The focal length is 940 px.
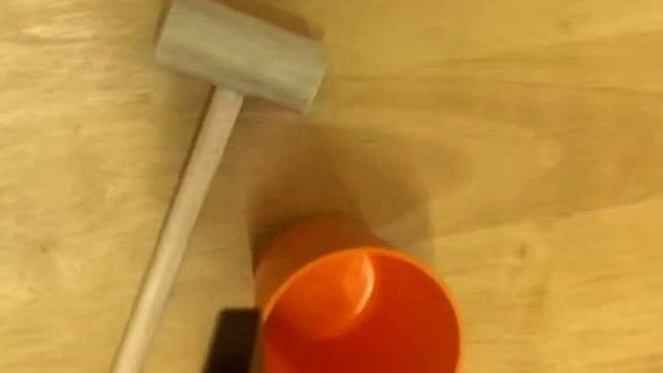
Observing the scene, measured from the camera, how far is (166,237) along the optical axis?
0.387 meters

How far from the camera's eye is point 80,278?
39.0 centimetres

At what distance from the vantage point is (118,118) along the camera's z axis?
1.244ft

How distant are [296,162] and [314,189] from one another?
0.014 metres

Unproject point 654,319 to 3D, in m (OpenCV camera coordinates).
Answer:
(0.154, 0.064, 0.445)

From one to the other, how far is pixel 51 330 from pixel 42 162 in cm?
7.2

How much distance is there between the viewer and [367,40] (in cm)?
39.1

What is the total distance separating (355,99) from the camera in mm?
395

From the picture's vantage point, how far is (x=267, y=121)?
0.390m

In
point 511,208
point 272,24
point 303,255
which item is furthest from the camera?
point 511,208

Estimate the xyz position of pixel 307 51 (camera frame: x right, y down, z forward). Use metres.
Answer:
(-0.009, -0.051, 0.362)

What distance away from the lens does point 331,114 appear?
39.5cm

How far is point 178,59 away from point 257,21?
0.107 feet

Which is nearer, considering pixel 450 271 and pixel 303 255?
pixel 303 255

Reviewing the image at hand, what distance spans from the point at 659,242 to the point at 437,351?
14.2 centimetres

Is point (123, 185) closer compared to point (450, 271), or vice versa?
point (123, 185)

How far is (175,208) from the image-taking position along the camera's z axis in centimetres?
38.5

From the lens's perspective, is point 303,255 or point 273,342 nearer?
point 303,255

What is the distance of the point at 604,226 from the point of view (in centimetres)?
42.9

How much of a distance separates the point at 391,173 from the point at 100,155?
121mm

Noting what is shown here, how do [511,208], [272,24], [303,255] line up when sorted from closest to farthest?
[303,255] < [272,24] < [511,208]

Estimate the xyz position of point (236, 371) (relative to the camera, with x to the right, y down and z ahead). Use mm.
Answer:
(-13, 26, 132)

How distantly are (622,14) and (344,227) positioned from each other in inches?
5.99
